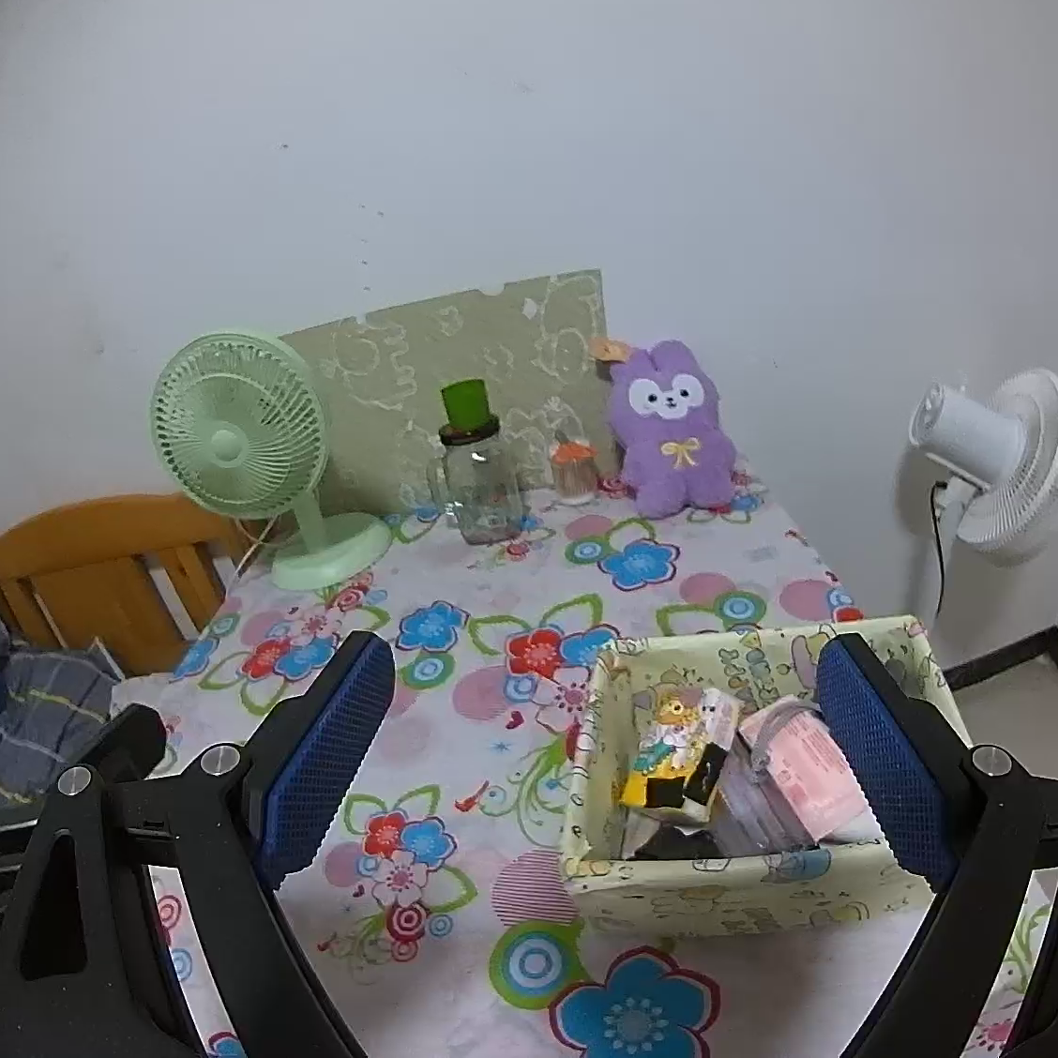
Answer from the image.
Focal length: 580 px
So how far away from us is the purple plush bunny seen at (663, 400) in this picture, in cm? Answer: 68 cm.
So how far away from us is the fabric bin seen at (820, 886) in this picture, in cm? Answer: 19 cm.
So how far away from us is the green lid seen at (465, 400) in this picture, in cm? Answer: 62 cm.
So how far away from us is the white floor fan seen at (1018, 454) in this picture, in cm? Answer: 63 cm.
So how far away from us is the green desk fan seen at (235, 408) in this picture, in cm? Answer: 49 cm.
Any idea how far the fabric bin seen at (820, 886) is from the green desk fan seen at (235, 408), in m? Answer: 0.60 m.
